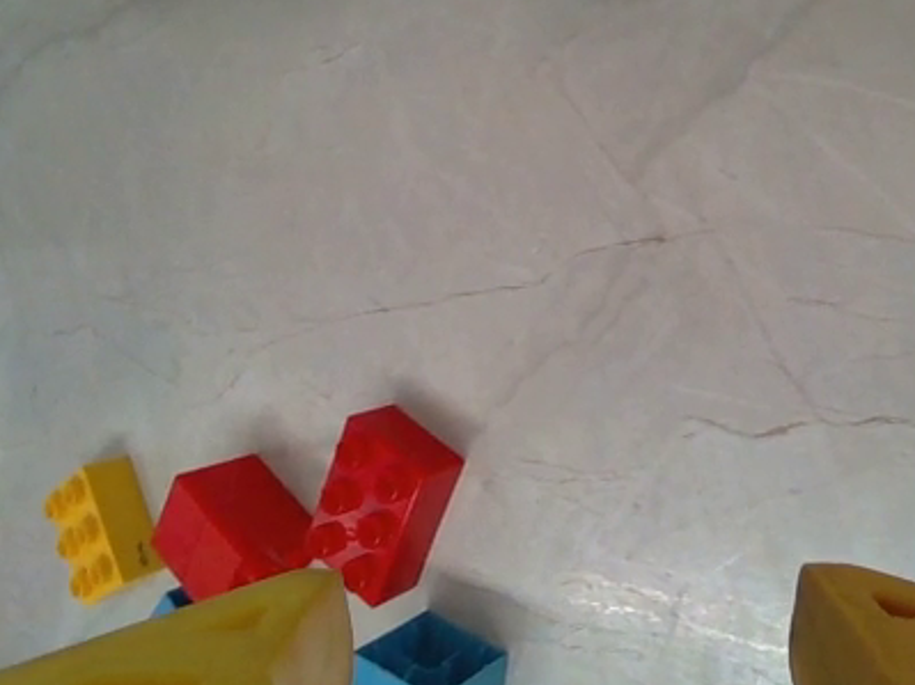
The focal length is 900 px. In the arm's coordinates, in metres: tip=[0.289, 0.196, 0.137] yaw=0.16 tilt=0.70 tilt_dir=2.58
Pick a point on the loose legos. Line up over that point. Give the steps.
Loose legos: pixel (381, 498)
Spot straight below the gripper: (867, 425)
Error right in the image: about -0.127 m
Error up in the image: about -0.029 m
Image right, in the arm's axes = (cos(yaw), sin(yaw)) = (cos(0.16), sin(0.16)) = (0.987, 0.159)
Image up, in the arm's axes = (-sin(yaw), cos(yaw)) = (-0.159, 0.987)
Move = error right * image right + error up * image up = -0.127 * (0.987, 0.159) + (-0.029) * (-0.159, 0.987) = (-0.121, -0.049) m
New position = tip + move = (0.289, 0.196) + (-0.121, -0.049) = (0.168, 0.147) m
Distance to move = sqrt((-0.121)^2 + (-0.049)^2) = 0.131 m
Lined up before the move (within 0.02 m)? 0.131 >= 0.02, so no
